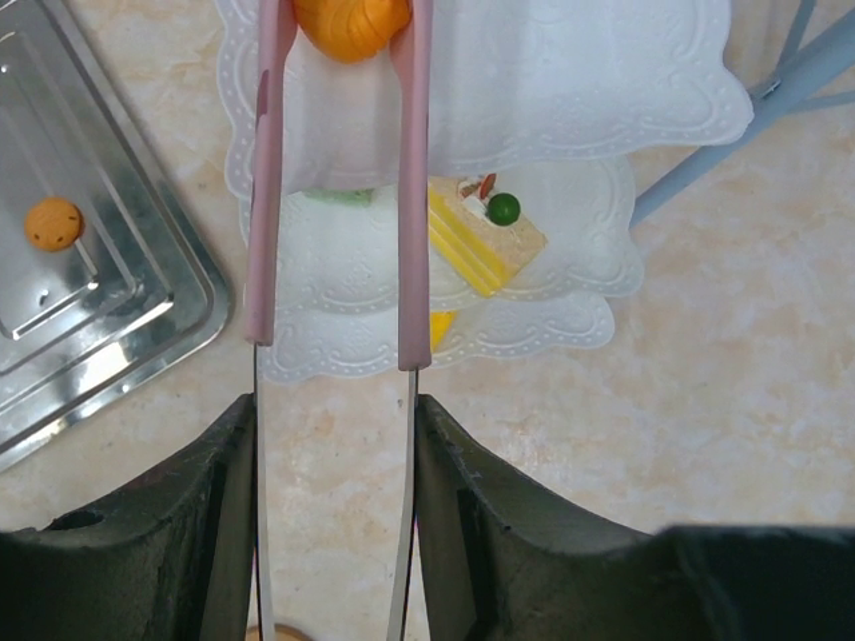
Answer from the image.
- One statement says the orange round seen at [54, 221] is right of the image centre; another says it is left. Which should be accepted, the first or the second?
a: the second
b: the first
- a
- To move the orange round toward the frame edge it is already nearest, should the wrist yaw right or left?
a: right
b: left
- a
